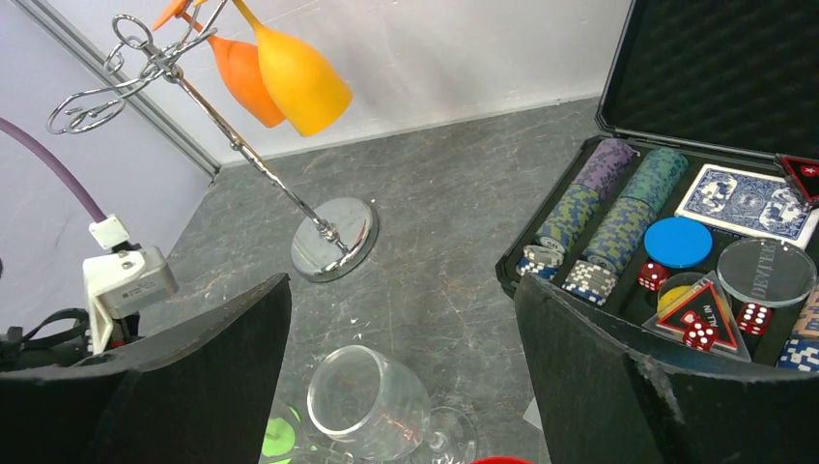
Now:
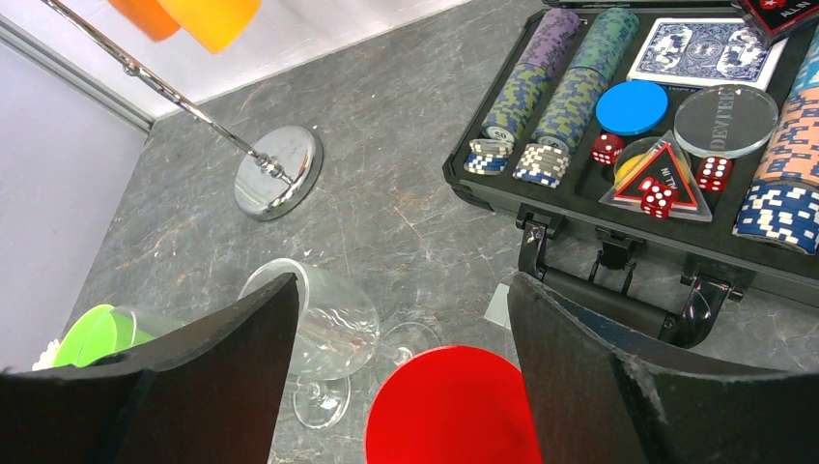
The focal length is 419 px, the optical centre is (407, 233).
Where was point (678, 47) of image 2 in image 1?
[724, 194]
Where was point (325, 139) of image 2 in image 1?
[382, 214]
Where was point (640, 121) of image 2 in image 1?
[685, 257]
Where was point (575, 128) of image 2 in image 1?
[623, 252]
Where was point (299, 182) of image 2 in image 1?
[354, 251]
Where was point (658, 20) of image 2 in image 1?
[705, 166]
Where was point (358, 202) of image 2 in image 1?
[408, 280]
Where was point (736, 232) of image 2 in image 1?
hidden
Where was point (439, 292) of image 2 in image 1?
[479, 382]
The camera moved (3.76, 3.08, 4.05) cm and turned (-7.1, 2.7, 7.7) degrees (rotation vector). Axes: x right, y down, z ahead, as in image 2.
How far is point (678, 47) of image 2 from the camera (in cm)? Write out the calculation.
In image 1: (724, 194)
Lens distortion: small
Corrected for the turn = (724, 194) rotated by (7.1, -2.7, -7.7) degrees = (690, 102)
Parallax in y = 102 − 47 = 55 px
Pixels from centre = 102 − 233 = -131 px
Depth = (focal length × move down − pixels from centre × move ahead) ÷ parallax = (419 × 3.08 − (-131) × 4.05) ÷ 55 = (1290.52 − (-530.55)) ÷ 55 = 1821.07 ÷ 55 = 33.1 cm
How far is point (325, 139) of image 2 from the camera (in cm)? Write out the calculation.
In image 1: (382, 214)
Lens distortion: small
Corrected for the turn = (382, 214) rotated by (7.1, -2.7, -7.7) degrees = (356, 166)
Parallax in x = 356 − 325 = 31 px
Pixels from centre = 356 − 407 = -51 px
Depth = (focal length × move right − pixels from centre × move ahead) ÷ parallax = (419 × 3.76 − (-51) × 4.05) ÷ 31 = (1575.44 − (-206.55)) ÷ 31 = 1781.99 ÷ 31 = 57.5 cm
